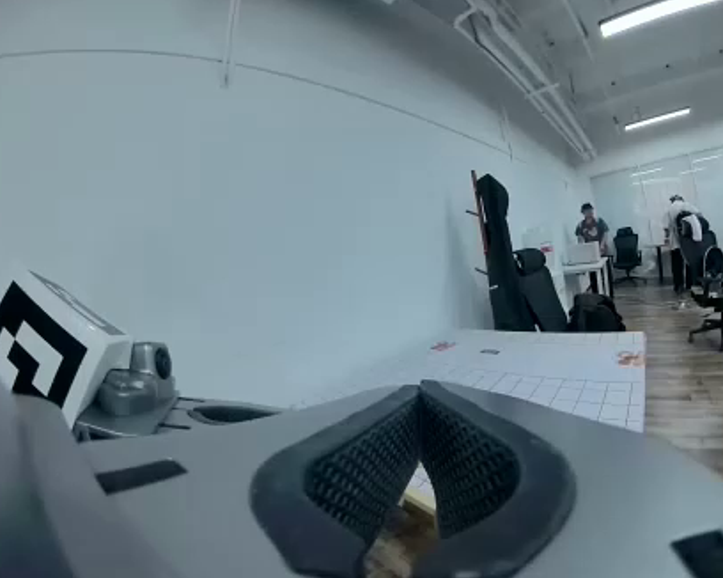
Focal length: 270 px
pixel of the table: (560, 378)
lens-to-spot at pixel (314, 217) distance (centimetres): 115.2
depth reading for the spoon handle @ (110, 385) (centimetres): Not in view
